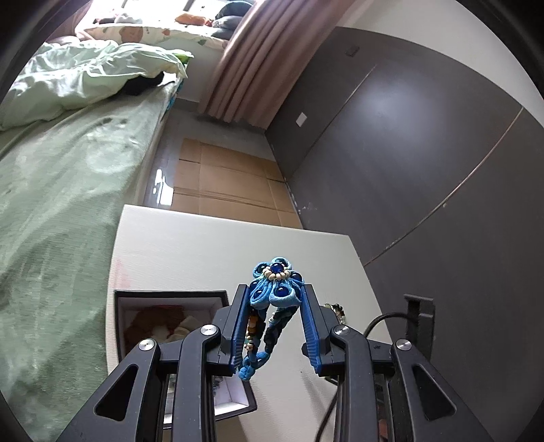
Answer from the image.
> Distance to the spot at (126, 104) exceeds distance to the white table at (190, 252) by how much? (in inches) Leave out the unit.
4.4
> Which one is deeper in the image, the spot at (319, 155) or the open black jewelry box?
spot at (319, 155)
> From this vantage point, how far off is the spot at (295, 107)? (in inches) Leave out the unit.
50.7
